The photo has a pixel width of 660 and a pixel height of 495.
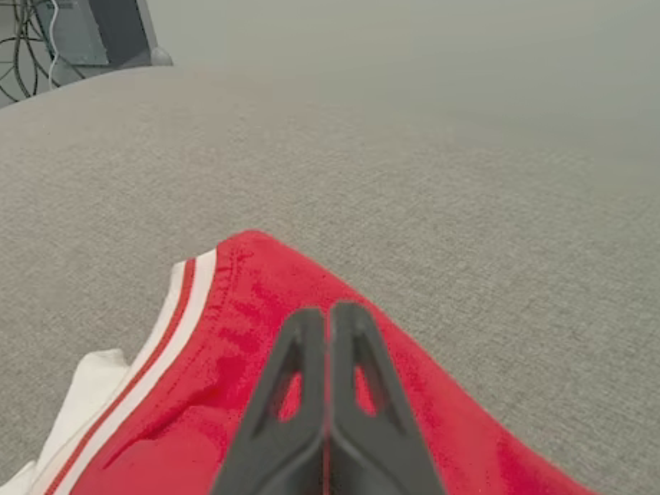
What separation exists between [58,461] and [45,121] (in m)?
0.370

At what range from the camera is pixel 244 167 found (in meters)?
0.392

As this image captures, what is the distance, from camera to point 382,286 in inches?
10.94

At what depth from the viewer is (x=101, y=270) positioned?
1.028ft

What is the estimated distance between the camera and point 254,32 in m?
0.894

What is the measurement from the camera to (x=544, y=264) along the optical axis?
281mm

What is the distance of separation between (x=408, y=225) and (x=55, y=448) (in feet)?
0.580

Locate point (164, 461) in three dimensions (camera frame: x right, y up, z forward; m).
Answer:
(-0.041, -0.053, 0.171)

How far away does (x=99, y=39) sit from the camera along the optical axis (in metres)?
1.648

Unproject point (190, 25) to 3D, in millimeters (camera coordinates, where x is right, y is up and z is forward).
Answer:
(-192, 303, 969)

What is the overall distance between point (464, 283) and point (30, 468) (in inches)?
6.49

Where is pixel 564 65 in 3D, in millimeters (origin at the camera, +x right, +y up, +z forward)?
(211, 164, 645)

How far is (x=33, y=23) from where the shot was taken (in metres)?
1.614

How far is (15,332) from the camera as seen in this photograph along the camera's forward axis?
28.5 cm

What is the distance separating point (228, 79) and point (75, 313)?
31.1 centimetres

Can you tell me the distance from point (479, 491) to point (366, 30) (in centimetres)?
68.0

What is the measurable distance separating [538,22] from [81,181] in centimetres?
44.2

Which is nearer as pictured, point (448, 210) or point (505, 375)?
point (505, 375)

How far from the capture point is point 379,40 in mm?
771
